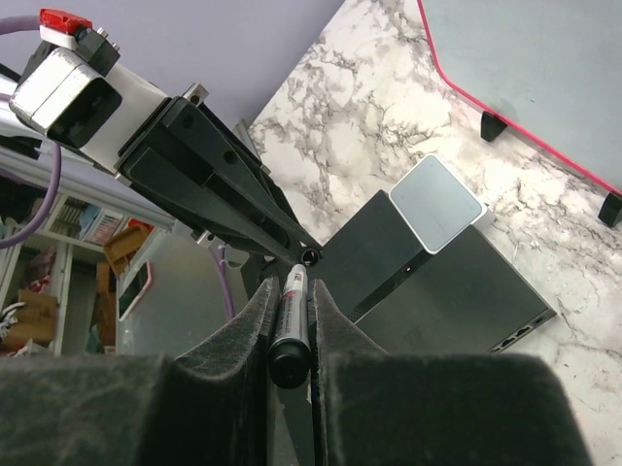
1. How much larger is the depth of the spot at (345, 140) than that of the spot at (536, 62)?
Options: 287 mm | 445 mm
287 mm
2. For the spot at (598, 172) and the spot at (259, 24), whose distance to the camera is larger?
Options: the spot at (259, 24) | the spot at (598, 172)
the spot at (259, 24)
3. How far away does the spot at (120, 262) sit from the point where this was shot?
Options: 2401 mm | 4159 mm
2401 mm
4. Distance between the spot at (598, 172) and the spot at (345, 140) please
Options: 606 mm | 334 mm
334 mm
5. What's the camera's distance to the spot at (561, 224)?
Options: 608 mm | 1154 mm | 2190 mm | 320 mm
320 mm
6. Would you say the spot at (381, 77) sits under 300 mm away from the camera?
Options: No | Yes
No
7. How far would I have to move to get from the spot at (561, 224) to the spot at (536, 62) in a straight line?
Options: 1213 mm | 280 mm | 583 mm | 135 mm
135 mm
